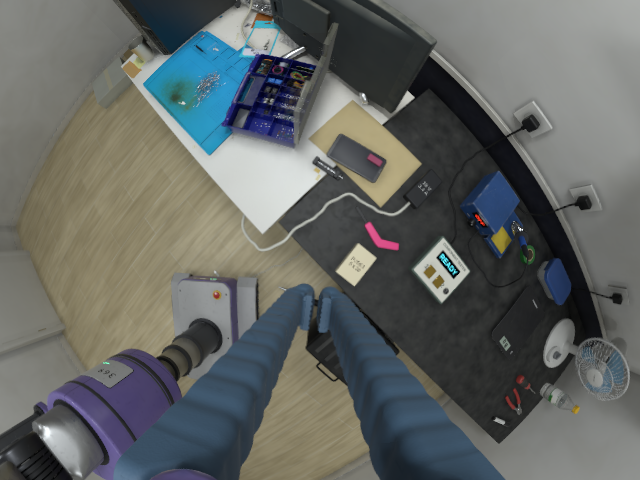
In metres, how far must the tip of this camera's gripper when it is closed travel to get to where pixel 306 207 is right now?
0.420

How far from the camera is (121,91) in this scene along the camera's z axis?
1.388m

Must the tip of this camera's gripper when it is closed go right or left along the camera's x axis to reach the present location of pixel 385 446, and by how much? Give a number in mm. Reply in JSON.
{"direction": "right", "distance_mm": 28}

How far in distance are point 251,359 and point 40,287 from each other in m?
2.795

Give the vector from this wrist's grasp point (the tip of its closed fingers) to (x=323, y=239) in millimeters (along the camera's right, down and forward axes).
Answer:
(14, -77, 388)

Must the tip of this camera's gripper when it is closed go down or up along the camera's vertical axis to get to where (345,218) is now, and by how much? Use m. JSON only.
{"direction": "up", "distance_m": 0.132}

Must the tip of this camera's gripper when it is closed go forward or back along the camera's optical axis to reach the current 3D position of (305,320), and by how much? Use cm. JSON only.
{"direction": "back", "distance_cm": 3.4}

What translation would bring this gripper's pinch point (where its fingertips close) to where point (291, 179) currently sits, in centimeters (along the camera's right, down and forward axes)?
(-7.0, -23.6, 38.7)

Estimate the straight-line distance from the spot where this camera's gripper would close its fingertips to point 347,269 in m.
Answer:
0.361

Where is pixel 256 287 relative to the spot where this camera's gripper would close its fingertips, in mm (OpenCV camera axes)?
(-348, 188, 1125)

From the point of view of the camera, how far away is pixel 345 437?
4.717ft

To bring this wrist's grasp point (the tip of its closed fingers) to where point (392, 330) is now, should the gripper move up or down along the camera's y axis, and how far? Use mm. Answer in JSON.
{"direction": "down", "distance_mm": 176}

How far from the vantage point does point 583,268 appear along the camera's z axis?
1.868ft

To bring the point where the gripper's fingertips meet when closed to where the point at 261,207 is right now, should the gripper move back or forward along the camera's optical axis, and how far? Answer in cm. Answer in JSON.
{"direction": "forward", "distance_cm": 38.6}

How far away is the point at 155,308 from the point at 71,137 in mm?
1690

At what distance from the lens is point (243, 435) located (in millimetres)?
68

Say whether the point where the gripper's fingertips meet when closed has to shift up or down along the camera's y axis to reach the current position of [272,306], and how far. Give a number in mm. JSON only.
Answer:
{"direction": "up", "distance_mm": 22}

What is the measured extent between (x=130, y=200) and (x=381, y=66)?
1.675m

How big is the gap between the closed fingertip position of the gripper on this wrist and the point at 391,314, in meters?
0.458

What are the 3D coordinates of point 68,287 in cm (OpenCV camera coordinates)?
(-203.1, 38.4, 141.0)
